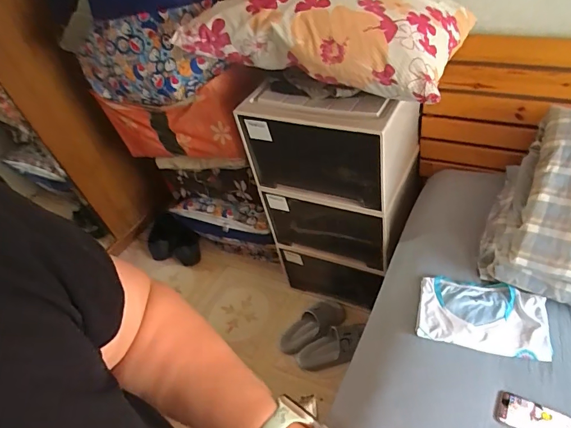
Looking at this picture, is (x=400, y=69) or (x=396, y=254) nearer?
(x=400, y=69)

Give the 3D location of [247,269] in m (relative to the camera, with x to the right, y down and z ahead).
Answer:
(-0.148, 0.232, 1.731)

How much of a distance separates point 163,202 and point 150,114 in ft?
1.460

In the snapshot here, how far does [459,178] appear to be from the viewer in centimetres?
127.6

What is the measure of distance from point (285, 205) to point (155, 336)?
0.953 meters

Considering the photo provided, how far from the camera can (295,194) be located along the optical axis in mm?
1261

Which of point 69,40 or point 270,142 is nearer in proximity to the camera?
point 270,142

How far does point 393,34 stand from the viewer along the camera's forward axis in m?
0.897

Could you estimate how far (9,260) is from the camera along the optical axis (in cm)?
21.8

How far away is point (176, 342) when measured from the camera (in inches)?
14.71

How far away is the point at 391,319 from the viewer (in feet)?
3.340

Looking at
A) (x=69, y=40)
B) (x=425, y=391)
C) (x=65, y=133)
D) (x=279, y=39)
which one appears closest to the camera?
(x=425, y=391)

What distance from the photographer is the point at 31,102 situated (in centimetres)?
159.0

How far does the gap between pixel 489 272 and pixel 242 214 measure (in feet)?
3.081

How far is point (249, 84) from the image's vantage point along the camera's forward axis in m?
1.253

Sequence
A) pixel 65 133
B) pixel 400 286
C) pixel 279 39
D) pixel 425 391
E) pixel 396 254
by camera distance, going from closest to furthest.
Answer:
pixel 425 391 → pixel 279 39 → pixel 400 286 → pixel 396 254 → pixel 65 133

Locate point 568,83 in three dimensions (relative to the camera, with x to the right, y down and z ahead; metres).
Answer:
(0.795, -0.369, 1.072)

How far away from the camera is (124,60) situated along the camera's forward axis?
133.6 cm

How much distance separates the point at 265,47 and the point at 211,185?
72.2cm

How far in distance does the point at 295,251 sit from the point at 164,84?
68.2 centimetres

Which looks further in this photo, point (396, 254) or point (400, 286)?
point (396, 254)

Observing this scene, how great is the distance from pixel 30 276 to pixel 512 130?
1.292m

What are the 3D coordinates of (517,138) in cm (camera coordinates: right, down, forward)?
(70.9, -23.2, 118.1)
